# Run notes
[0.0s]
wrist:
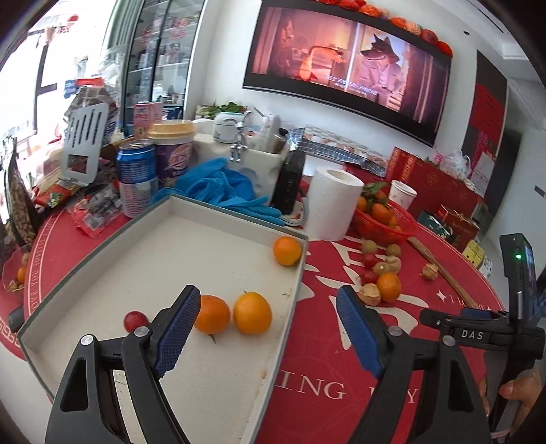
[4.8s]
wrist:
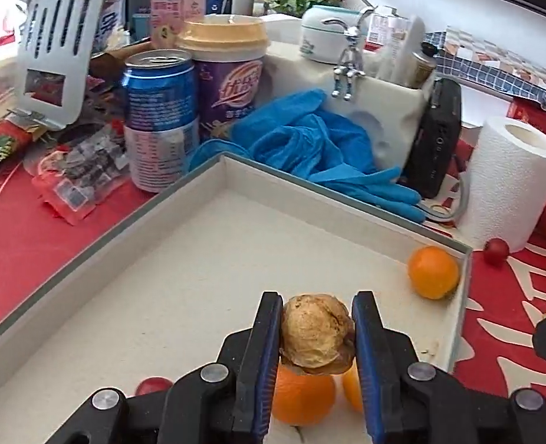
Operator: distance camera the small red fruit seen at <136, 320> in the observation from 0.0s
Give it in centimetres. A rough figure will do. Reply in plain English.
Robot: The camera is 13 cm from the small red fruit seen at <136, 320> in the observation from 0.0s.
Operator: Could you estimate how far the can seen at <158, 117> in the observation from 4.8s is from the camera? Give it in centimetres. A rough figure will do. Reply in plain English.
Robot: 25 cm.
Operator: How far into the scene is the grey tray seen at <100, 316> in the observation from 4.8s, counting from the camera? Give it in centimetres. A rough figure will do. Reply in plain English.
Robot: 20 cm or so.
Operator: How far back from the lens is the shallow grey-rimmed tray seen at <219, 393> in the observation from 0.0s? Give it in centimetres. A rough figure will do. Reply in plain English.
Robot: That's 12 cm.
